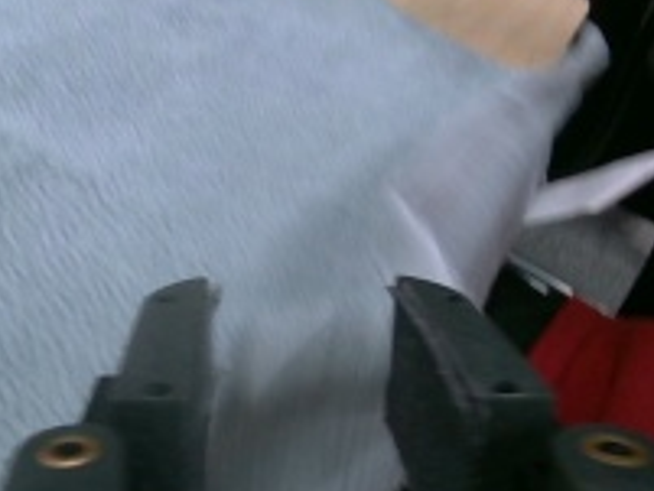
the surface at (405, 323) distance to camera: 10.0 cm
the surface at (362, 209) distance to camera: 27.6 cm
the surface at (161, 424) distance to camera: 7.2 cm
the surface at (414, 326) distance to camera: 9.6 cm
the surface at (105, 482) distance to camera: 6.2 cm
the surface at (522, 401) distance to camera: 7.7 cm
